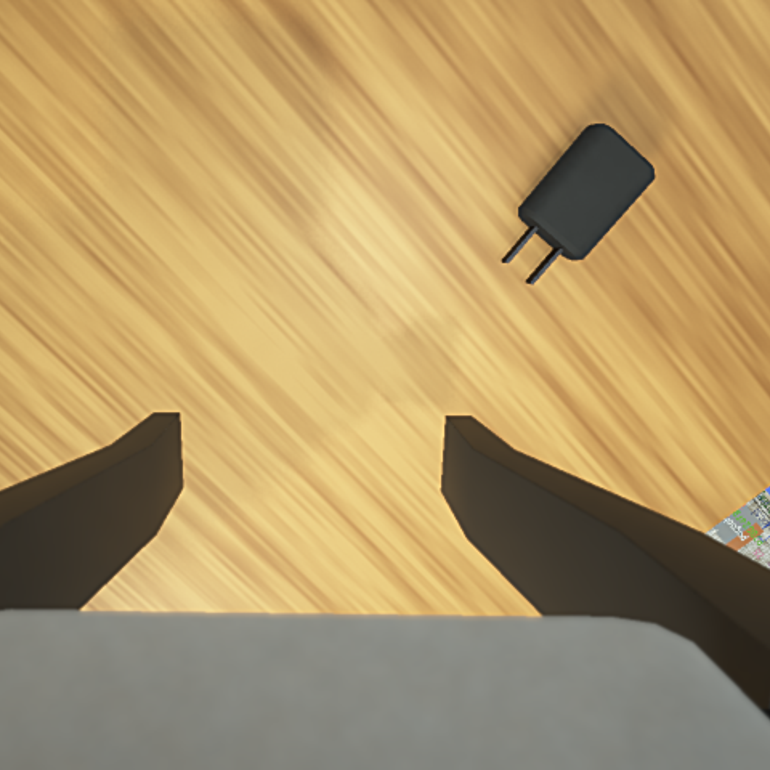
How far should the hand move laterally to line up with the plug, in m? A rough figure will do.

0.10 m right, more or less.

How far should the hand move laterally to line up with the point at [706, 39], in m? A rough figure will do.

0.14 m right, more or less.

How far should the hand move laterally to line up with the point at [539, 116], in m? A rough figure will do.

0.08 m right, more or less.

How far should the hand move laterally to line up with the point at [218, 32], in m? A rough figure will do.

0.03 m left, more or less.

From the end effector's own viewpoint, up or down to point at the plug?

In the picture, up.

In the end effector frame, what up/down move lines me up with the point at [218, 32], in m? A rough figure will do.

The point at [218, 32] is 0.13 m up.

